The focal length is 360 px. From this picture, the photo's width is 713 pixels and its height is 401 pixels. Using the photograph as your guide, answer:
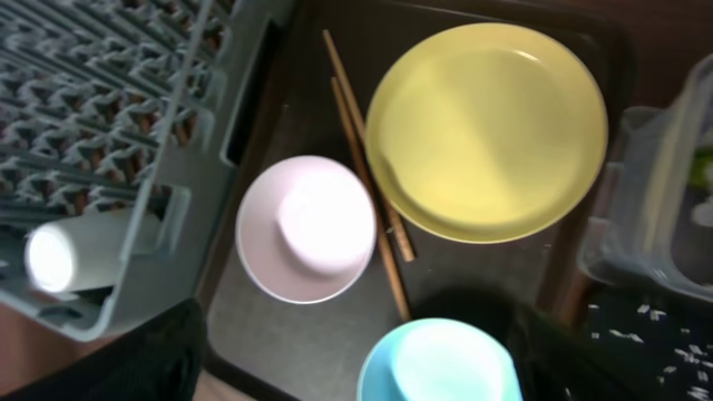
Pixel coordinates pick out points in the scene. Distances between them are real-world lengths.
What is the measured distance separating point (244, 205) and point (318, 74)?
151 mm

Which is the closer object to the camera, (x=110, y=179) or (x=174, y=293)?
(x=174, y=293)

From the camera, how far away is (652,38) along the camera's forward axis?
28.9 centimetres

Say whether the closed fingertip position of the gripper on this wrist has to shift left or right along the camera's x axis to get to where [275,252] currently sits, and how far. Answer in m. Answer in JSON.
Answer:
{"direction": "left", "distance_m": 0.070}

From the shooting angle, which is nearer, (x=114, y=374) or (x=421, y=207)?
(x=114, y=374)

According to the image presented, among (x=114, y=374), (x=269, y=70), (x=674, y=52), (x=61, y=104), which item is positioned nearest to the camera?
(x=114, y=374)

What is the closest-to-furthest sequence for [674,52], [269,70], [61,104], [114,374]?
[114,374], [674,52], [269,70], [61,104]

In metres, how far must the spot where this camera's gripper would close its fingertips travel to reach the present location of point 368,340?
0.236

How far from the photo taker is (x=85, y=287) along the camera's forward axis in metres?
0.299

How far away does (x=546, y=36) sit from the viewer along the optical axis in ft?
1.014

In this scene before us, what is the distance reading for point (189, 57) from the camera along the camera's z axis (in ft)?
0.920

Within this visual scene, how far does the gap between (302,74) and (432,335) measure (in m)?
0.273

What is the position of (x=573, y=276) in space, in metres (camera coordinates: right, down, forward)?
(0.170, 0.060, 0.278)

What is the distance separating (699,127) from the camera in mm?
186

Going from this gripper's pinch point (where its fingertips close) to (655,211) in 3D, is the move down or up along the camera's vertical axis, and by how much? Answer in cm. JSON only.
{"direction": "up", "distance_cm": 2.8}

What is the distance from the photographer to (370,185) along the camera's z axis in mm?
330

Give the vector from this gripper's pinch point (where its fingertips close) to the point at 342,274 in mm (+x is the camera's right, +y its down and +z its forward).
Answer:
(-9, 31, 222)

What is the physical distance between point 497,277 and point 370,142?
0.156 metres

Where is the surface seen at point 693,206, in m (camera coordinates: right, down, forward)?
(0.244, 0.005, 0.256)

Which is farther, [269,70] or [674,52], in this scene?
[269,70]

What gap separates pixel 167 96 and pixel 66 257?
0.630 ft

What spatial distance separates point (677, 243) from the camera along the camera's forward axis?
0.259 metres

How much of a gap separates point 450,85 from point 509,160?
0.279ft

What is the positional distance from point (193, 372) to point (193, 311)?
1.5 centimetres

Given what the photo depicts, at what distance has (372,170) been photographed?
31.2 centimetres

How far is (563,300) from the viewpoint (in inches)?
10.97

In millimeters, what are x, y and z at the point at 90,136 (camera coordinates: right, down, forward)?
(-296, -71, 404)
